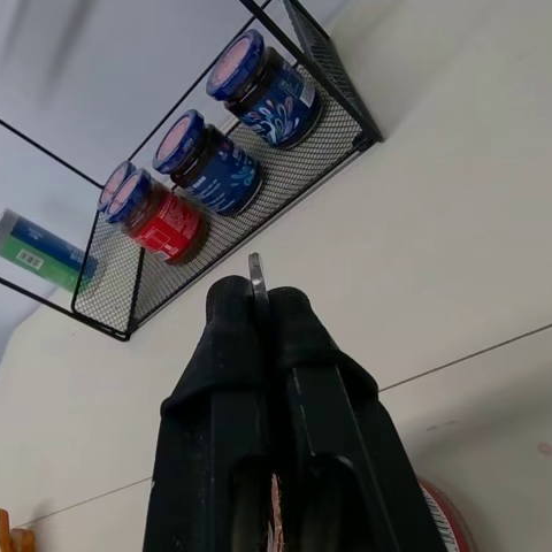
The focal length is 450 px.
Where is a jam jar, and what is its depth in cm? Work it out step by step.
Pixel: (259, 86)
Edge pixels: (223, 53), (307, 135)
Size in pixels = √((307 - 223)² + (135 - 53)²) = 117 px
True size ≈ 9.4 cm
Distance from the camera = focal length · true size / size in pixels = 450 · 9.4 / 117 = 36.2 cm
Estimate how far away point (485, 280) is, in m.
0.193
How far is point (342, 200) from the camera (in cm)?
29.6
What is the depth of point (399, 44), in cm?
33.0
